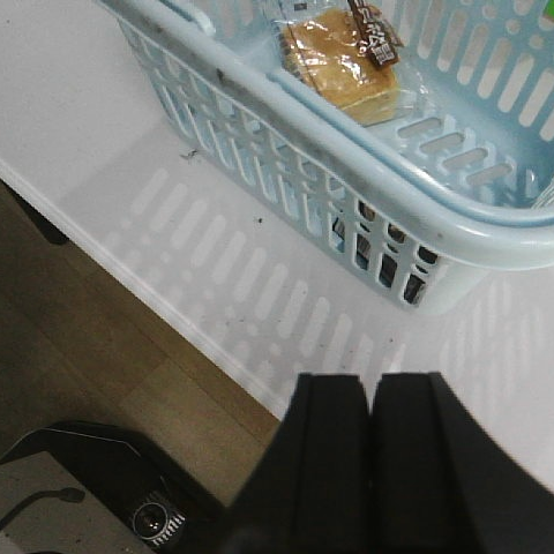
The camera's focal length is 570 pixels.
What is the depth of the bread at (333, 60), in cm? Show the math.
Actual size ~ 8.8 cm
Edge pixels: (303, 22), (381, 121)
Apparent size = sqrt((381 - 303)**2 + (121 - 22)**2) = 126 px
Depth = focal length * actual size / apparent size = 570 * 8.8 / 126 = 39.8 cm
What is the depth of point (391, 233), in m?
0.298
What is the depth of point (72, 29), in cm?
46.0
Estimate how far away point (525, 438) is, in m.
0.361
